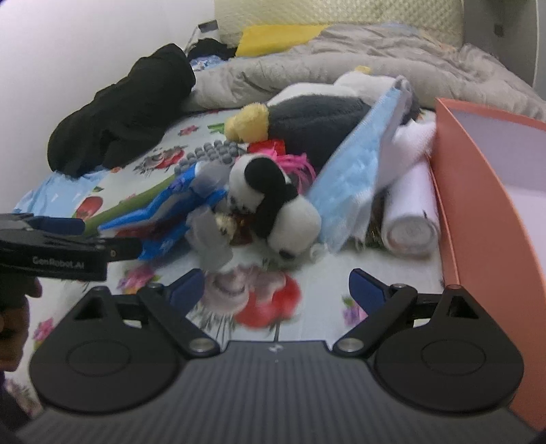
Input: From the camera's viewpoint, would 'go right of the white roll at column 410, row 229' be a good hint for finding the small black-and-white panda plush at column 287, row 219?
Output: No
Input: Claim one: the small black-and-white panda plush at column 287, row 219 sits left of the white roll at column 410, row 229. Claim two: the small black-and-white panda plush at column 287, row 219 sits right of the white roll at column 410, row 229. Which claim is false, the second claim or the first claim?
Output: The second claim
